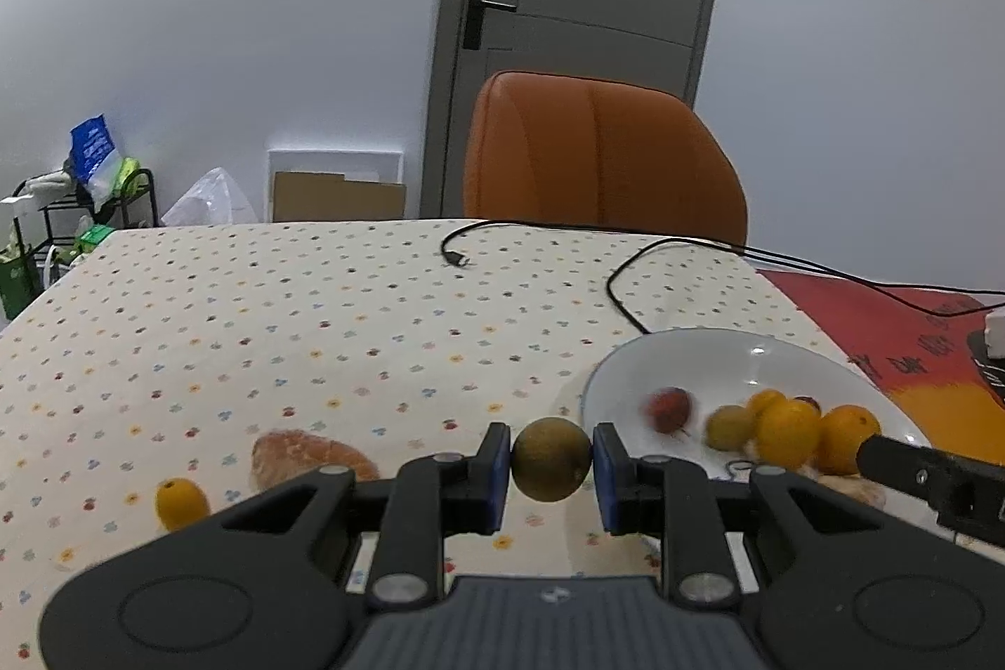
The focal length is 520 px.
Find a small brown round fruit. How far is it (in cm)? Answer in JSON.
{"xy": [550, 449], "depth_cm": 13.6}
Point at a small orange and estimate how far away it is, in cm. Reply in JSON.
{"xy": [179, 500], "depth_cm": 16.4}
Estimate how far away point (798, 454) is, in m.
0.252
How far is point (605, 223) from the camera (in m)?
0.751
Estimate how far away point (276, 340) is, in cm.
30.7
